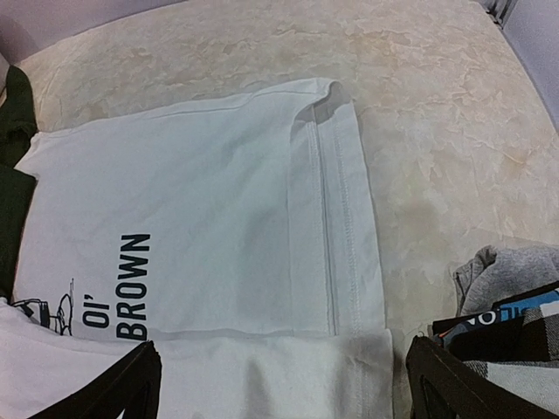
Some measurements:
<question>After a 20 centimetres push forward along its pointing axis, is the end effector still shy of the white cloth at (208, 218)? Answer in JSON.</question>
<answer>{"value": false}</answer>
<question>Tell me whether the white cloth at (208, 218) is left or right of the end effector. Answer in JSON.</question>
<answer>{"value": "left"}</answer>
